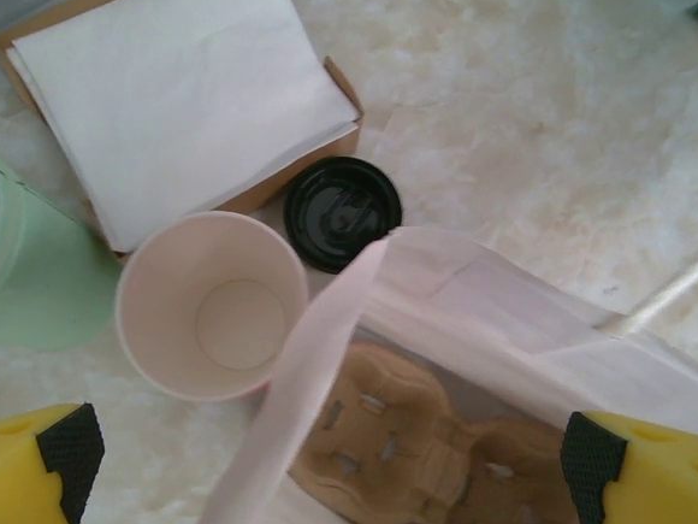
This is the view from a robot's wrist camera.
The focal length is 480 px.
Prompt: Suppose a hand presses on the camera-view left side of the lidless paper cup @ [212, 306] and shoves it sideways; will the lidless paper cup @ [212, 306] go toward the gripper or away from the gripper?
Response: toward the gripper

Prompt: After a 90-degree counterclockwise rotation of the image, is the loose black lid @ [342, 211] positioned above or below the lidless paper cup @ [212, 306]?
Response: above

